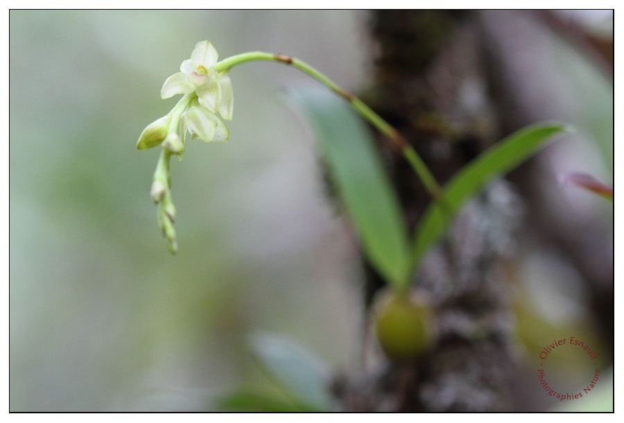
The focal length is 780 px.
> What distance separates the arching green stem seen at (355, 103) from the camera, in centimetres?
10.6 cm
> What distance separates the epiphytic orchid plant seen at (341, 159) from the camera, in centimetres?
13.6 cm
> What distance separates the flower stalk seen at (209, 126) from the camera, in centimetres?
9.8 cm
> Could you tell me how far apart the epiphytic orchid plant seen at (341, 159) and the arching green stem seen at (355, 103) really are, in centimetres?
3.1 cm
